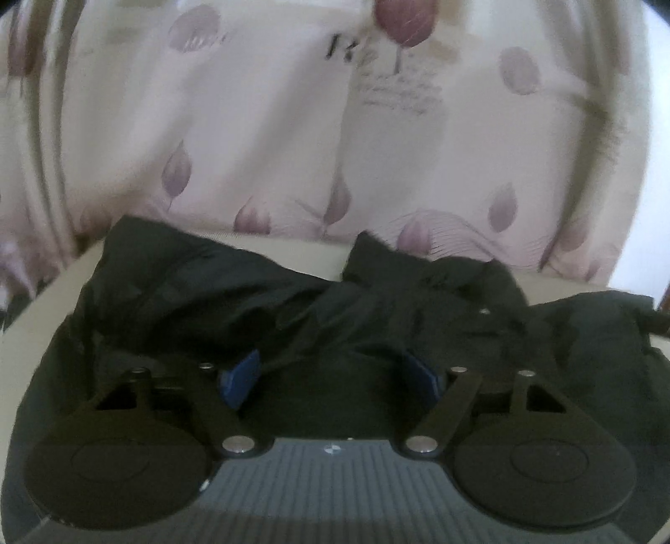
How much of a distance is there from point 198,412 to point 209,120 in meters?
0.424

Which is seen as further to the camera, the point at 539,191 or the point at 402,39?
the point at 539,191

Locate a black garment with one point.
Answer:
(201, 293)

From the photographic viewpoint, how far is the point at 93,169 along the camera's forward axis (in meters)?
0.342

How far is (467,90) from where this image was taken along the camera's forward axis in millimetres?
339

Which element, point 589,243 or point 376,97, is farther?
point 589,243

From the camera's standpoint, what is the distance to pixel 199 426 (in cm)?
6.6

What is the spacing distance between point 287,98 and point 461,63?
0.238 meters

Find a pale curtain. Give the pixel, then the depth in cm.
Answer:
(293, 147), 40.2 cm

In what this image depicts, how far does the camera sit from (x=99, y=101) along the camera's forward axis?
28.4 centimetres

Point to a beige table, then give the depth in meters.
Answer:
(310, 253), 0.434 meters

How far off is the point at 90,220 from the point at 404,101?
1.645ft

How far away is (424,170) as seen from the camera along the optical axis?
40.5cm

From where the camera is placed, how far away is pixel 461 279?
0.320m

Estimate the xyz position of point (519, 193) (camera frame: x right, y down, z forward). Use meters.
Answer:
(0.304, -0.139, 0.428)

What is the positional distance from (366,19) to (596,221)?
499 millimetres

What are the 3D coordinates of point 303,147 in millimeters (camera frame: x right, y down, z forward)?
(-38, -181, 402)

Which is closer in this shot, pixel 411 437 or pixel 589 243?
pixel 411 437

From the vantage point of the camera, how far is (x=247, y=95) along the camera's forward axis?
1.184 ft

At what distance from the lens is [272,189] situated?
0.435m
